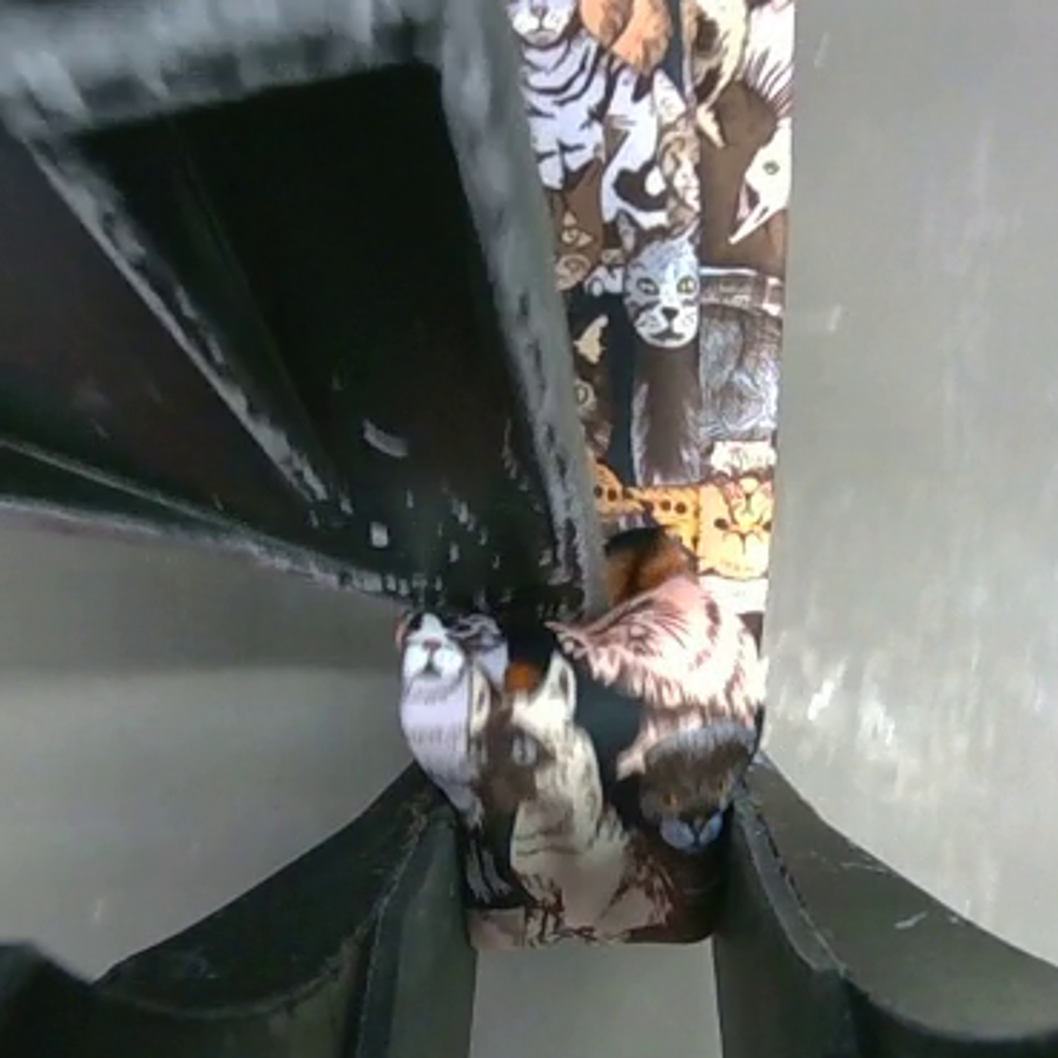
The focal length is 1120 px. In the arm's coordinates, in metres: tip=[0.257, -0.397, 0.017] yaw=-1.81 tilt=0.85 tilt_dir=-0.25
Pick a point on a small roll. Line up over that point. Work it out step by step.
Small roll: at (580, 775)
Spot straight below the gripper: (595, 759)
Error right in the image ≈ -0.001 m
Error up in the image ≈ 0.004 m
Image right, in the arm's axes = (cos(yaw), sin(yaw)) = (cos(-1.81), sin(-1.81)) = (-0.237, -0.972)
Image up, in the arm's axes = (-sin(yaw), cos(yaw)) = (0.972, -0.237)
Move = error right · image right + error up · image up = -0.001 · (-0.237, -0.972) + 0.004 · (0.972, -0.237) = (0.004, 0.000) m
New position = tip + move = (0.257, -0.397) + (0.004, 0.000) = (0.261, -0.397) m
Length of the move = √(0.004² + 0.000²) = 0.004 m
Lined up before moving (within 0.02 m)? 0.004 < 0.02, so yes
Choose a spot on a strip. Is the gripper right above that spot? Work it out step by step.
Strip: at (660, 270)
Spot straight below the gripper: (595, 759)
Error right in the image ≈ 0.007 m
Error up in the image ≈ 0.052 m
Image right, in the arm's axes = (cos(yaw), sin(yaw)) = (cos(-1.81), sin(-1.81)) = (-0.237, -0.972)
Image up, in the arm's axes = (-sin(yaw), cos(yaw)) = (0.972, -0.237)
Move = error right · image right + error up · image up = 0.007 · (-0.237, -0.972) + 0.052 · (0.972, -0.237) = (0.049, -0.019) m
New position = tip + move = (0.257, -0.397) + (0.049, -0.019) = (0.306, -0.416) m
Length of the move = √(0.049² + (-0.019)²) = 0.053 m
Lined up (within 0.02 m)? 0.053 ≥ 0.02, so no
